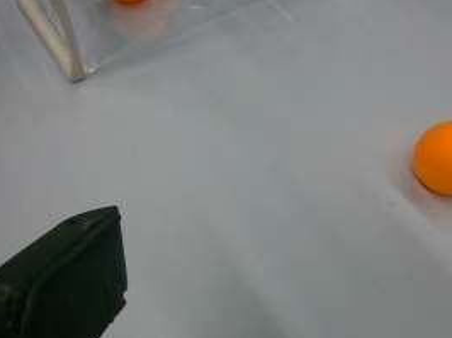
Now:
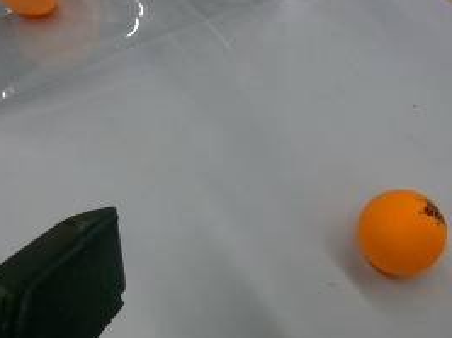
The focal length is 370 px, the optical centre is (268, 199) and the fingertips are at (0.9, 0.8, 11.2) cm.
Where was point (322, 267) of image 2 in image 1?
[382, 190]
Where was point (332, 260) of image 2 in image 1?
[390, 185]
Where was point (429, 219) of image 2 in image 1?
out of view
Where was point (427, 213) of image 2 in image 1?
out of view
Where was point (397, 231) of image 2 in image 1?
[450, 151]
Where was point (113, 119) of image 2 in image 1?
[198, 77]
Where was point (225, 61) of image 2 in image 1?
[289, 32]
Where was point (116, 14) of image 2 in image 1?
out of view
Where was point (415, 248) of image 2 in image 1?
out of view
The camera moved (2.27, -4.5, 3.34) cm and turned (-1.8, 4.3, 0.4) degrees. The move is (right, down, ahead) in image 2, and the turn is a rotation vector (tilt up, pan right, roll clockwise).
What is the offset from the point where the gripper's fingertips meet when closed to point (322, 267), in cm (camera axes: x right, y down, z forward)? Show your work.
In image 1: (382, 190)
Lens distortion: small
With the camera's turn undone = (382, 190) rotated by (1.8, -4.3, -0.4) degrees = (352, 178)
Disparity in y = 178 - 267 = -89 px
Pixels from centre = 178 - 199 = -21 px
Depth = (focal length * move down - pixels from centre * move ahead) / disparity = (370 * (-4.5) - (-21) * 3.34) / (-89) = (-1665 - (-70.14)) / (-89) = -1594.86 / (-89) = 17.9 cm
Right of the camera = (x - centre x) * depth / focal length = (322 - 268) * 17.9 / 370 = 2.6 cm
Down from the camera = (y - centre y) * depth / focal length = (267 - 199) * 17.9 / 370 = 3.3 cm
From the fingertips = (right, down, depth) - fingertips = (2.6, 3.3, 17.9) - (0.9, 0.8, 11.2) = (1.7, 2.5, 6.7) cm
Between the fingers? no
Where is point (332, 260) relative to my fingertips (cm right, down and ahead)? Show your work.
In image 1: (390, 185)
Lens distortion: small
With the camera's turn undone = (390, 185) rotated by (1.8, -4.3, -0.4) degrees = (360, 173)
Disparity in y = 173 - 260 = -87 px
Pixels from centre = 173 - 199 = -26 px
Depth = (focal length * move down - pixels from centre * move ahead) / disparity = (370 * (-4.5) - (-26) * 3.34) / (-87) = (-1665 - (-86.84)) / (-87) = -1578.16 / (-87) = 18.1 cm
Right of the camera = (x - centre x) * depth / focal length = (332 - 268) * 18.1 / 370 = 3.1 cm
Down from the camera = (y - centre y) * depth / focal length = (260 - 199) * 18.1 / 370 = 3.0 cm
From the fingertips = (right, down, depth) - fingertips = (3.1, 3.0, 18.1) - (0.9, 0.8, 11.2) = (2.2, 2.2, 6.9) cm
Between the fingers? no
